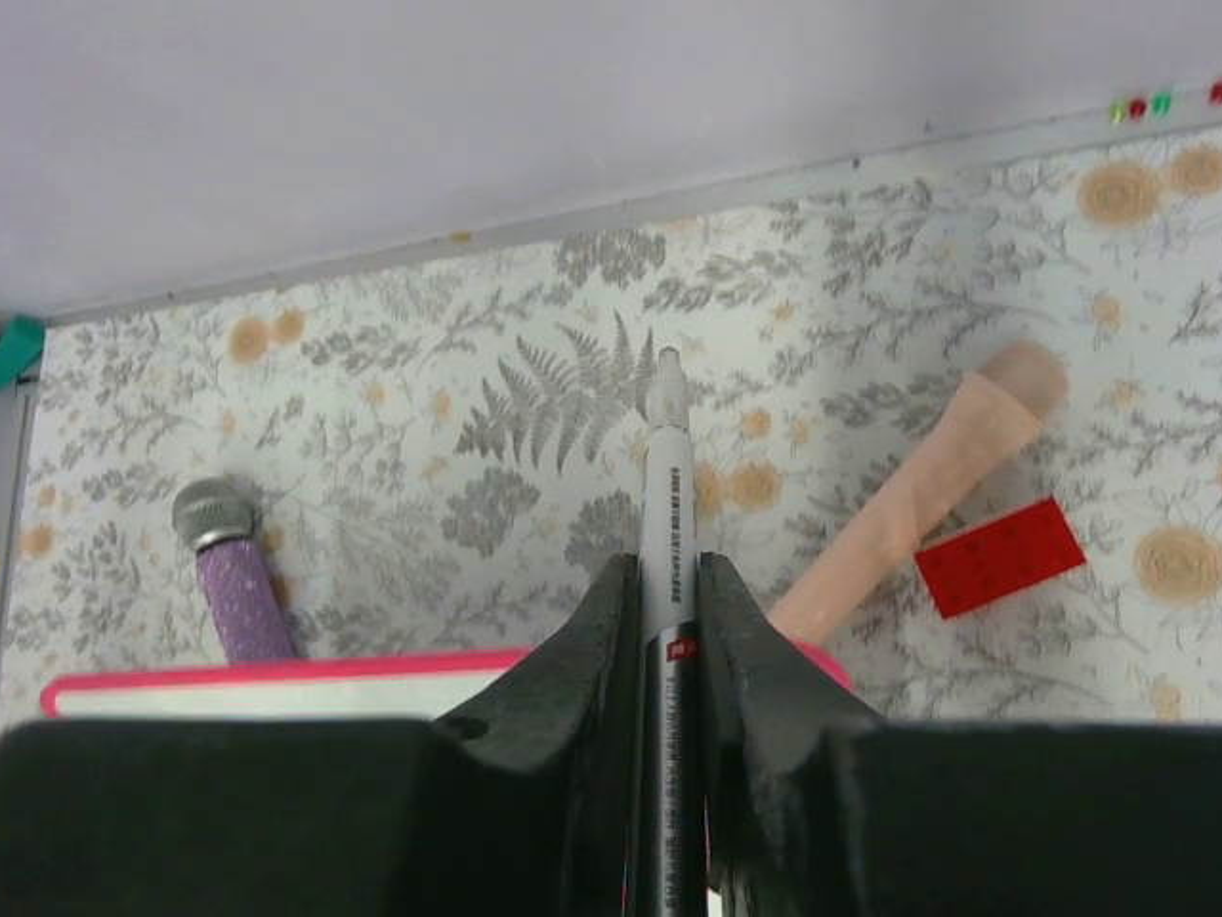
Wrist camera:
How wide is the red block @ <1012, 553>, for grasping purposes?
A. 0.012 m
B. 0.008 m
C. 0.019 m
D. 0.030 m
D
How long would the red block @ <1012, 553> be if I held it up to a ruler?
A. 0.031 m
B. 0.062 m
B
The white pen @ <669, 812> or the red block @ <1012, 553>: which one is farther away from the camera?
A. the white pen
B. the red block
B
